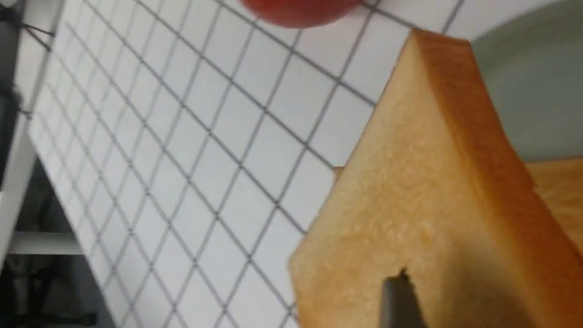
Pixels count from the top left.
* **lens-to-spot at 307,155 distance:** 0.332 m.
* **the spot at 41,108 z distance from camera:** 0.795 m.
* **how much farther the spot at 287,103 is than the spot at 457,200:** 0.246 m.
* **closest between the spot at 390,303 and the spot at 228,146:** The spot at 390,303.
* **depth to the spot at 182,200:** 0.440 m.
